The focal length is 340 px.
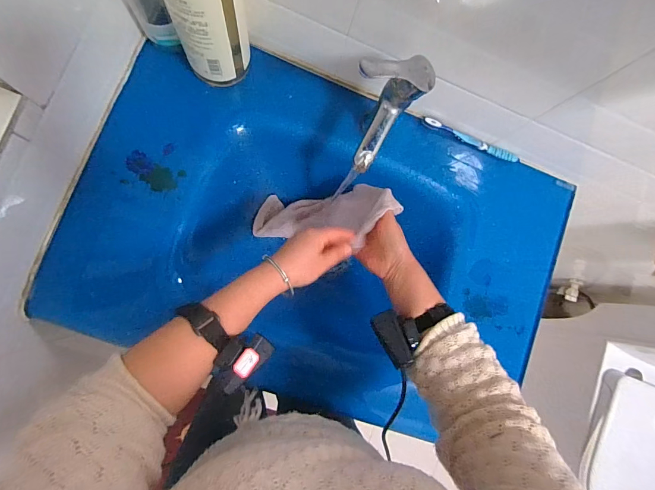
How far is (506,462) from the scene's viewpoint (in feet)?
0.987

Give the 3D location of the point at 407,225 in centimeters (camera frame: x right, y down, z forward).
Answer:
(14.4, -3.5, 61.8)

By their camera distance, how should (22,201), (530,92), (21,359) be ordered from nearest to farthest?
(22,201), (530,92), (21,359)

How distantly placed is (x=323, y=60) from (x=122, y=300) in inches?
19.71

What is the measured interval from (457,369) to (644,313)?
41.63 inches

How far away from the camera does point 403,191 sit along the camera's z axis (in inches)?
24.11

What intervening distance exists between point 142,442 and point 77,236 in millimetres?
365

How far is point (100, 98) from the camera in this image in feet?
1.619

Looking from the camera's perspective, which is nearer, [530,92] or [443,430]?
[443,430]

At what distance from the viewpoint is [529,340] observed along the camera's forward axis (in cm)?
60.9

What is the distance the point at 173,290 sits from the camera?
550mm

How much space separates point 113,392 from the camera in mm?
288

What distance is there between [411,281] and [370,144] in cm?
19.2

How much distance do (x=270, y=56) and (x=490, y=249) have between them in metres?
0.503

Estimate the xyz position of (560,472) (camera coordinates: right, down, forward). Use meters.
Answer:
(0.195, 0.190, 0.287)

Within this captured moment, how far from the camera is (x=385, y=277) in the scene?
1.572 ft

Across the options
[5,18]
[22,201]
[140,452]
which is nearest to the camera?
[140,452]

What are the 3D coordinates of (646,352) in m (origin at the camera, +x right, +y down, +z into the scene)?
(1.032, 0.348, 1.114)

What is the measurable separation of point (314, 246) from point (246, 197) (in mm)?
233

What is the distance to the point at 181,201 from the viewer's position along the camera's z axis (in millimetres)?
542

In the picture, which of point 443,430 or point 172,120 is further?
point 172,120

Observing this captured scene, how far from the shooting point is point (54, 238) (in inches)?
19.60

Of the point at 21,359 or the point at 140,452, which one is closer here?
the point at 140,452
